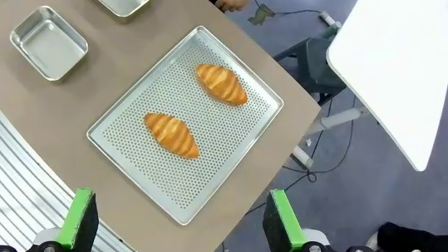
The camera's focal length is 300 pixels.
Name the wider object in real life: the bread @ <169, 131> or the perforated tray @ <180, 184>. perforated tray
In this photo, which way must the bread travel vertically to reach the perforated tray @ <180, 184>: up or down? down
